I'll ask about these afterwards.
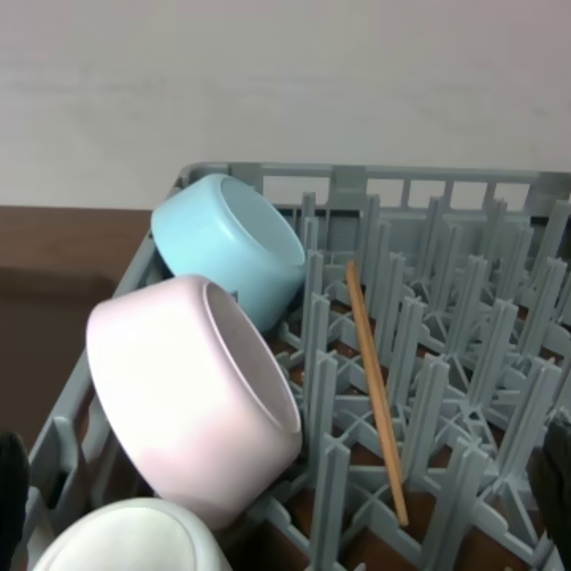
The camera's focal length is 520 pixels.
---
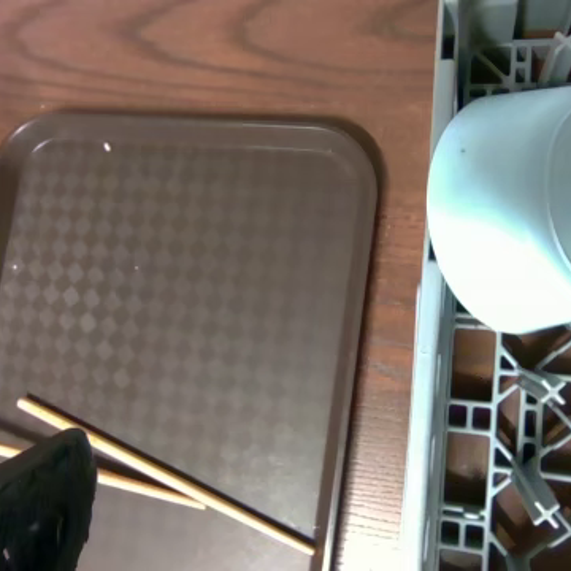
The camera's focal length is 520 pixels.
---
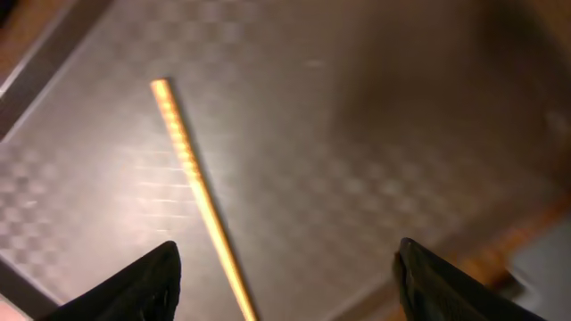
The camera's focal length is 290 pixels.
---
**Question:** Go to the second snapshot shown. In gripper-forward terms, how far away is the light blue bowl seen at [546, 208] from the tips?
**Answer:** 126 mm

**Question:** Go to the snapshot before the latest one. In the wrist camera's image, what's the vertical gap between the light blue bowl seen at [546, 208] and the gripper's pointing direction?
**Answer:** up by 14 mm

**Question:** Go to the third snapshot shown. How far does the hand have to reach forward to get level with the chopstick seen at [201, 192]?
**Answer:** 111 mm

